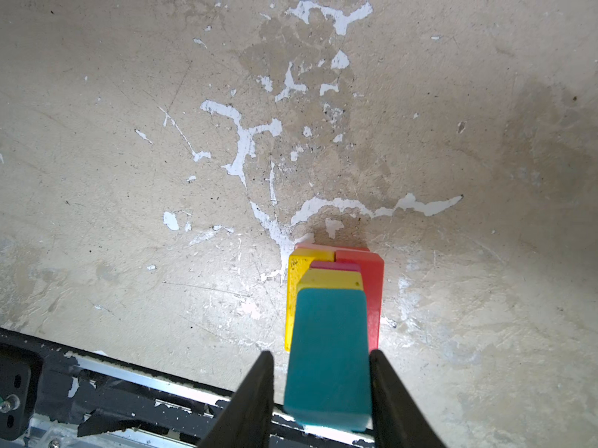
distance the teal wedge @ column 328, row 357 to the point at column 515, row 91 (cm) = 24
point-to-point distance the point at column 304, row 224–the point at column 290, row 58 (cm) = 13
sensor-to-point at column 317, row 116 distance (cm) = 21
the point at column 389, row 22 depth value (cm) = 20
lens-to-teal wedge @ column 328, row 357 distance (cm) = 9
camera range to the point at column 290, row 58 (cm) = 21
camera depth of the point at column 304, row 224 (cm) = 22
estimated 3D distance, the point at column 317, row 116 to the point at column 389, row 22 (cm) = 9
